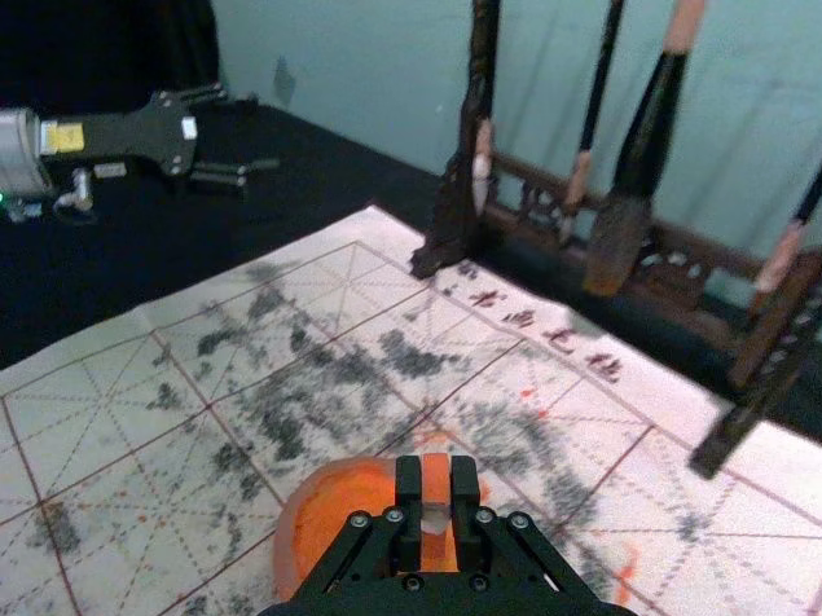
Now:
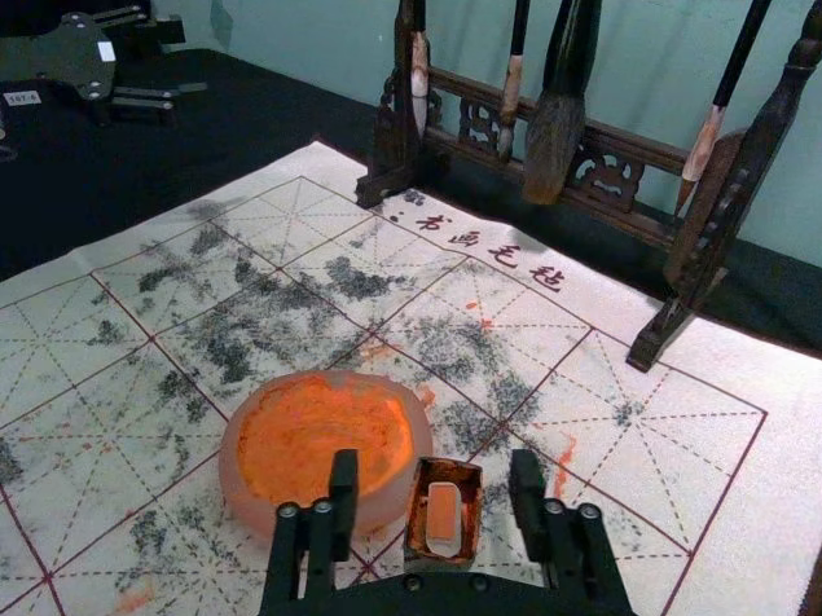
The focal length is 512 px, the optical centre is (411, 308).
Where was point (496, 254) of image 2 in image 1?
[551, 337]
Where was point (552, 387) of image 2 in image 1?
[610, 490]
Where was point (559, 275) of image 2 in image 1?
[616, 364]
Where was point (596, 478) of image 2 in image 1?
[661, 599]
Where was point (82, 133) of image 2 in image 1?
[150, 187]
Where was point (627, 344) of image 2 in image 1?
[688, 447]
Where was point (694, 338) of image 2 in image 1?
[762, 446]
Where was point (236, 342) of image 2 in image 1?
[290, 416]
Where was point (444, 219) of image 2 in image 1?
[497, 296]
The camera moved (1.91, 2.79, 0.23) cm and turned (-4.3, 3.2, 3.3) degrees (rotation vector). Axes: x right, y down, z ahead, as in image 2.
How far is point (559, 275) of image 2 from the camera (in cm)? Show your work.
Same point in image 1: (616, 364)
Lens distortion: small
With the camera's turn undone = (616, 364) rotated by (4.3, -3.2, -3.3) degrees = (584, 314)
Shift in y = 314 − 275 = 39 px
Pixels from centre = 314 − 308 = 6 px
Depth = (focal length × move down − pixels from centre × move ahead) / shift = (512 × 2.79 − 6 × 0.23) / 39 = (1428.48 − 1.38) / 39 = 1427.1 / 39 = 36.6 cm
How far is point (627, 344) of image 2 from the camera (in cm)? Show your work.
Same point in image 1: (688, 447)
Lens distortion: small
With the camera's turn undone = (688, 447) rotated by (4.3, -3.2, -3.3) degrees = (654, 389)
Shift in y = 389 − 344 = 45 px
Pixels from centre = 389 − 308 = 81 px
Depth = (focal length × move down − pixels from centre × move ahead) / shift = (512 × 2.79 − 81 × 0.23) / 45 = (1428.48 − 18.63) / 45 = 1409.85 / 45 = 31.3 cm
